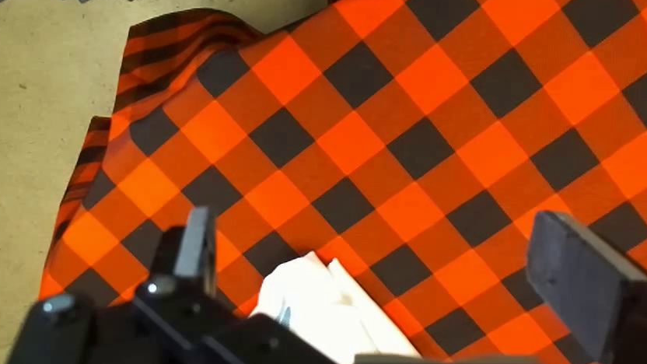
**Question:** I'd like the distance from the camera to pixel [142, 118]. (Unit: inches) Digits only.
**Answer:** 19.3

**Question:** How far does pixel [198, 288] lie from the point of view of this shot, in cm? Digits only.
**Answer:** 11.7

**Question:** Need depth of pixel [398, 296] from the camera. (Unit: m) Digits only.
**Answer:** 0.542

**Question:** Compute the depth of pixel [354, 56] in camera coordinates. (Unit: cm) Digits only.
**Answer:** 46.0

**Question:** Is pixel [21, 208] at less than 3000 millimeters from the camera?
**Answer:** Yes.

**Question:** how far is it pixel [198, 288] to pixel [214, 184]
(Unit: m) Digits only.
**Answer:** 0.395

